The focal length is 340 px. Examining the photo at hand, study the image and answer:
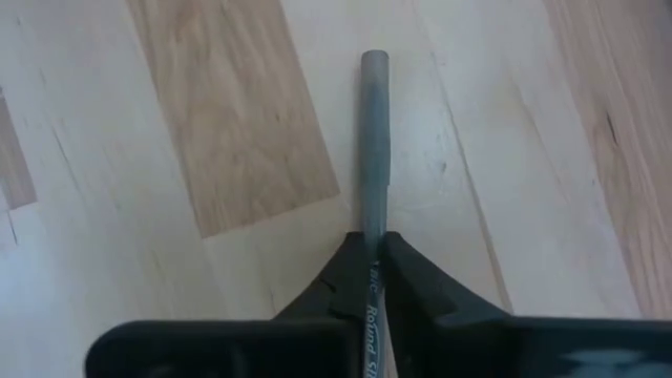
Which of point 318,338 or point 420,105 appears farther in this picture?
point 420,105

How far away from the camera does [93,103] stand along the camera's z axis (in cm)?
7.6

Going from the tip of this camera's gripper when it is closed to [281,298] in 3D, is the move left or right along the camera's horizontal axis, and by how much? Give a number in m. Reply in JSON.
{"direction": "left", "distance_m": 0.024}

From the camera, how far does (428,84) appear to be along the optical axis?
3.20 inches

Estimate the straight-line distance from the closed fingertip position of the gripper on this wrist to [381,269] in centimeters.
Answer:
2.5

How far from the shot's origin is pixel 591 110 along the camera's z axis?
8.5 centimetres

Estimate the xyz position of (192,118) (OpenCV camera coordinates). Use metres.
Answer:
(-0.033, -0.017, 0.078)

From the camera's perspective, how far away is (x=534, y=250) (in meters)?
0.09

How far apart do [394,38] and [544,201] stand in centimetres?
5.5

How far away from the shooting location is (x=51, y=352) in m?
0.08

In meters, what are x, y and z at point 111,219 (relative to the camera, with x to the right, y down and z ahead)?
(-0.052, 0.006, 0.078)

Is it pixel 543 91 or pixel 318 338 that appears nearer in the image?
pixel 318 338

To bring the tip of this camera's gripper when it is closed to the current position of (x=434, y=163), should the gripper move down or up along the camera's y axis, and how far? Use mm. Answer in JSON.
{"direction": "up", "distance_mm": 25}

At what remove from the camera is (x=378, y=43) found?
0.262 feet

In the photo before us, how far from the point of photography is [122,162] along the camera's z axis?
0.08 metres

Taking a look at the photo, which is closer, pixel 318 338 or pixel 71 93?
pixel 318 338

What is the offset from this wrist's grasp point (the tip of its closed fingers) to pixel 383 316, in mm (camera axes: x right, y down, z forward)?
(1, 13, -24)

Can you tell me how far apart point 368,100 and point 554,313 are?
0.239 ft

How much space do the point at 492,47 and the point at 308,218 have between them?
2.39 inches

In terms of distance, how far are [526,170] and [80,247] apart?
10.8cm

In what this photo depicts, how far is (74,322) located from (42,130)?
0.147 ft

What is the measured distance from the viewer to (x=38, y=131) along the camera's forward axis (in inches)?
2.97

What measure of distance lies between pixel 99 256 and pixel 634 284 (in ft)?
0.44

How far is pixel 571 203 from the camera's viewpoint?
86mm

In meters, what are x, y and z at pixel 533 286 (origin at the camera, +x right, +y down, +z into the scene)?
(0.051, 0.024, 0.087)
